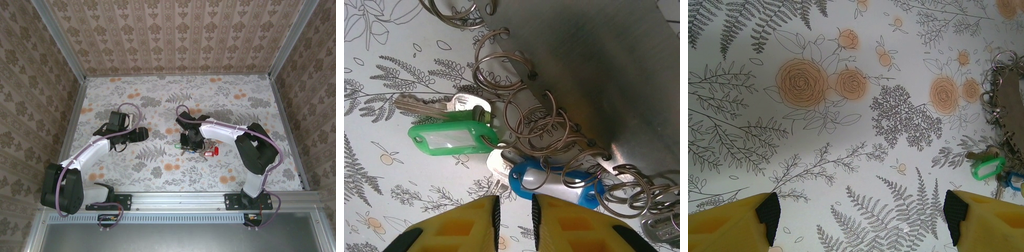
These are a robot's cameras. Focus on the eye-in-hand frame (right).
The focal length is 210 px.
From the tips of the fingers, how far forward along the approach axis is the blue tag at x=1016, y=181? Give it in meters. About 0.129 m.
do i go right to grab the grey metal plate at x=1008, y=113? Yep.
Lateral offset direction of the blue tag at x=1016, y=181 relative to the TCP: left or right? Right.
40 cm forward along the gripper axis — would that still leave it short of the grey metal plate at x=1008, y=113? Nope.
